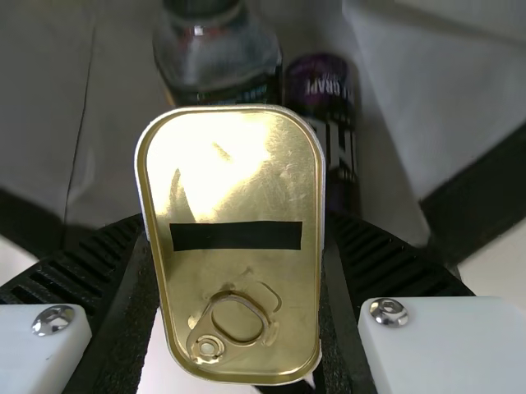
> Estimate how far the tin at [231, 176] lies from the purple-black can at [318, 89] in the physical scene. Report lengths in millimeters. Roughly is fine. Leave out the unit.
156
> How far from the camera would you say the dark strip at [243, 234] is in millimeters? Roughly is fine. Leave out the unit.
98
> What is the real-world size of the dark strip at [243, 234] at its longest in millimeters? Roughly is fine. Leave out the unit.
39
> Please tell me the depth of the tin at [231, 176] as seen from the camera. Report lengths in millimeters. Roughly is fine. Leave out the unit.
93
